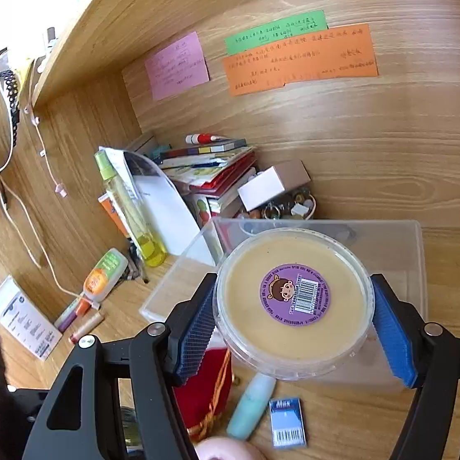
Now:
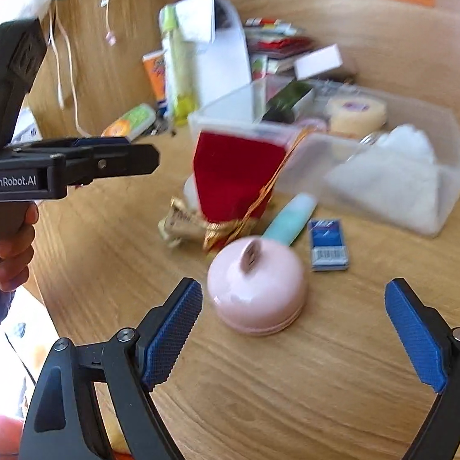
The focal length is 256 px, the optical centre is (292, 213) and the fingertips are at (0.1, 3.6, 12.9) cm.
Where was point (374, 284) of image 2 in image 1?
[333, 455]
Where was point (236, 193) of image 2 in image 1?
[193, 404]
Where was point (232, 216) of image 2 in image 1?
[194, 423]
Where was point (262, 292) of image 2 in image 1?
out of view
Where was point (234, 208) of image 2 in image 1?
[194, 417]
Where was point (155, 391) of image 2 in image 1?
out of view
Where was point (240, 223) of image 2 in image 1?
[204, 423]
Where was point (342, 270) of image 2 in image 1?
[301, 447]
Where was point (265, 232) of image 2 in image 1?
[230, 422]
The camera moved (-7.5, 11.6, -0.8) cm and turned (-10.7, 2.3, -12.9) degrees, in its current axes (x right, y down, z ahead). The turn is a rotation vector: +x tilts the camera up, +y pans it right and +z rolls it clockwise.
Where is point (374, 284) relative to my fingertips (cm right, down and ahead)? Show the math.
Match in image 1: (333, 455)
Lens distortion: too large to triangulate
Estimated depth ≈ 17.7 cm
Right of the camera ≈ 6.0 cm
Down from the camera ≈ 5.2 cm
From the fingertips = (right, down, depth) - fingertips = (6.0, 5.2, 17.7) - (0.1, 3.6, 12.9) = (5.9, 1.6, 4.8) cm
Would closing now pinch that exact spot? no
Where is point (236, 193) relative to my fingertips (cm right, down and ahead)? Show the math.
Match in image 1: (193, 404)
Lens distortion: too large to triangulate
Estimated depth ≈ 18.8 cm
Right of the camera = (x - centre x) × depth / focal length = (236 - 292) × 18.8 / 256 = -4.1 cm
Down from the camera = (y - centre y) × depth / focal length = (193 - 213) × 18.8 / 256 = -1.5 cm
From the fingertips = (right, down, depth) - fingertips = (-4.1, -1.5, 18.8) - (0.1, 3.6, 12.9) = (-4.2, -5.1, 5.9) cm
Would closing now pinch that exact spot? no
